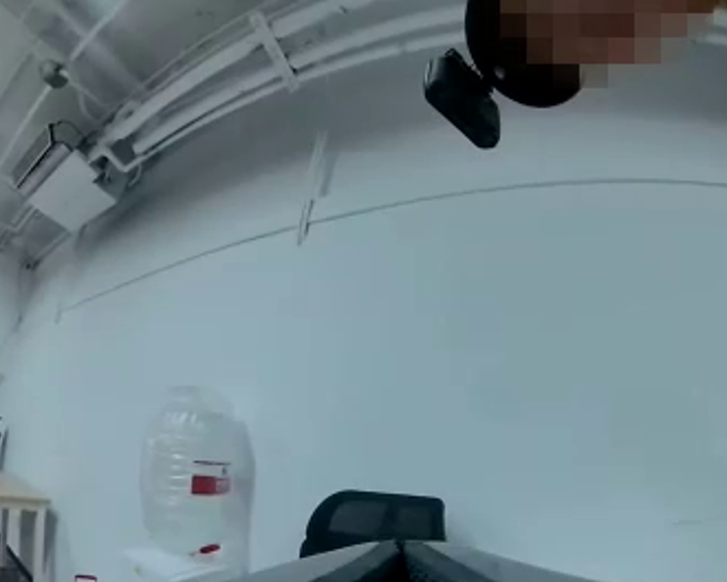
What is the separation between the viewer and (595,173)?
1.180m

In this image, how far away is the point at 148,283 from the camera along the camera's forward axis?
200.7cm

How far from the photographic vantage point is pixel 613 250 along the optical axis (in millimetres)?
972

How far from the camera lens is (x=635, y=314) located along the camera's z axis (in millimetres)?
832

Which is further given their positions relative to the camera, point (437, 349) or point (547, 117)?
point (547, 117)

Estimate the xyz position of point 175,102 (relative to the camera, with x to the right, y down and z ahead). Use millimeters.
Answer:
(-1147, -1206, 1902)

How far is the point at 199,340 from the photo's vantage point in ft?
4.907

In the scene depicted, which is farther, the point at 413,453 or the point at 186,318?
the point at 186,318

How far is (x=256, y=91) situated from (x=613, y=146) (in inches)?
68.53

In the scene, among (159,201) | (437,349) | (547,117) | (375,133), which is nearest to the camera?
(437,349)

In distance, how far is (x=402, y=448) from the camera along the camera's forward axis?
882mm

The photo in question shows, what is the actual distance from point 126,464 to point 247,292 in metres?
1.061

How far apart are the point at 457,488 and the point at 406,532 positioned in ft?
0.798

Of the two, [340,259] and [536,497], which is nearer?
[536,497]

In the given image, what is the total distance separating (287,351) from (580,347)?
1008mm

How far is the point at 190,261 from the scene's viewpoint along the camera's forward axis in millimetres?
1889

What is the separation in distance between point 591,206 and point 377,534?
1301mm

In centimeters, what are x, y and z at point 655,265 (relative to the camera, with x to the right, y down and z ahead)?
(95.0, -14.0, 88.8)

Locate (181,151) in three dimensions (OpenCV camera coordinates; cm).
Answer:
(-161.9, -131.6, 287.1)

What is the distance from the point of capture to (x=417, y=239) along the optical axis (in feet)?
4.231

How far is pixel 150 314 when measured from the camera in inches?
71.39

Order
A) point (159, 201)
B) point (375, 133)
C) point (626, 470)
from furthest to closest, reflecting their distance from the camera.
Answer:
point (159, 201), point (375, 133), point (626, 470)

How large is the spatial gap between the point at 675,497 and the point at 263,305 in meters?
1.593
